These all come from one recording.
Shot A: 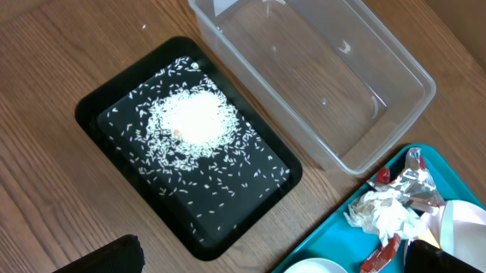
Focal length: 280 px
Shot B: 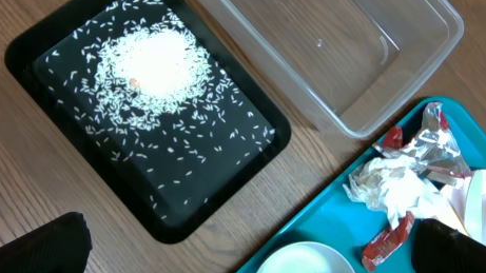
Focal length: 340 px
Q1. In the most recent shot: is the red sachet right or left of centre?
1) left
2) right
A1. 2)

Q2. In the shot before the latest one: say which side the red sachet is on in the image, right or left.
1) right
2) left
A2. 1)

